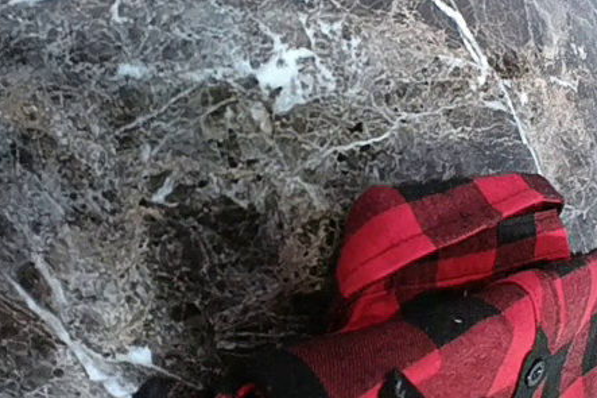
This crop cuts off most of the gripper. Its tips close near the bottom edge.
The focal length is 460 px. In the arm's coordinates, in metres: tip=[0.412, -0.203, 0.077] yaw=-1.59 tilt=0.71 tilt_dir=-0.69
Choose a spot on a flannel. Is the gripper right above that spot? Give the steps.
Flannel: pixel (466, 294)
Spot straight below the gripper: (237, 369)
Offset right in the picture ≈ 0.094 m
Offset up in the picture ≈ 0.007 m
Picture right, in the arm's axes = (cos(yaw), sin(yaw)) = (cos(-1.59), sin(-1.59)) = (-0.019, -1.000)
Picture up, in the arm's axes = (-sin(yaw), cos(yaw)) = (1.000, -0.019)
Move = offset right × picture right + offset up × picture up = 0.094 × (-0.019, -1.000) + 0.007 × (1.000, -0.019) = (0.005, -0.094) m
New position = tip + move = (0.412, -0.203) + (0.005, -0.094) = (0.417, -0.297) m
Distance to move = √(0.005² + (-0.094)²) = 0.094 m
Lined up (within 0.02 m)? 0.094 ≥ 0.02, so no
